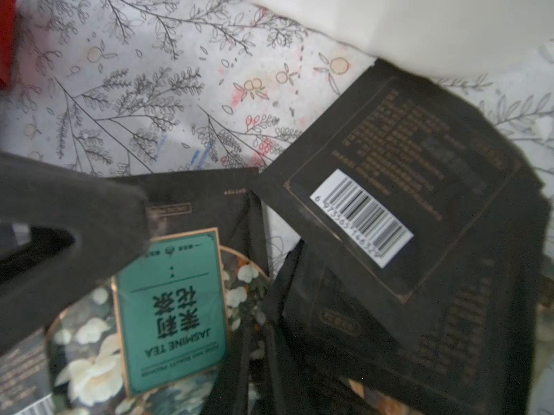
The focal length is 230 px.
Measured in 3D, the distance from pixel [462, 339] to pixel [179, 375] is 9.9 centimeters.
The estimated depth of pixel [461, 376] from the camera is 8.5 centimeters.
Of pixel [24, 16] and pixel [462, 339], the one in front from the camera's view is pixel [462, 339].
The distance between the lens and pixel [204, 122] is 11.6 centimeters.
